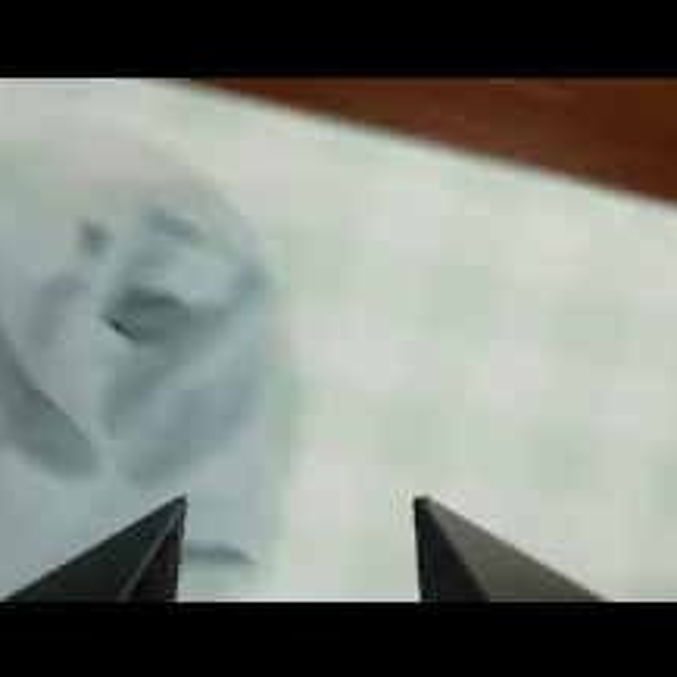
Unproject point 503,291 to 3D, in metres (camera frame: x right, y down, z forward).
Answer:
(0.088, -0.025, 0.391)

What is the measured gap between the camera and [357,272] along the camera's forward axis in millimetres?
375

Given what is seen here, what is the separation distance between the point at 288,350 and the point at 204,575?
0.121 m

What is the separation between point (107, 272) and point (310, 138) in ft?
0.408

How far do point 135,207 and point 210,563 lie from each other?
18.2cm

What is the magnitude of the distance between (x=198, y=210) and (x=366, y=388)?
12.5cm

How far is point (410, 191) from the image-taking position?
1.260ft

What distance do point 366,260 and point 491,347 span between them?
0.269ft

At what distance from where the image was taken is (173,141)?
359mm

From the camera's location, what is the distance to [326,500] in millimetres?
366

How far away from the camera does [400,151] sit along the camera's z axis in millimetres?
385

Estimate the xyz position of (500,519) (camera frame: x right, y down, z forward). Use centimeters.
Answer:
(8.7, 9.8, 38.6)

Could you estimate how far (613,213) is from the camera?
1.340 feet

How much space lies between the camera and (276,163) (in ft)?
1.213

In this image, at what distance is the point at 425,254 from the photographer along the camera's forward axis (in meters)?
0.384

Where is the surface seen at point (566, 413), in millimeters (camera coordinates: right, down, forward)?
(124, 41, 396)

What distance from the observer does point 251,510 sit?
35.7 centimetres

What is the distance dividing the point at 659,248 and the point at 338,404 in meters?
0.201
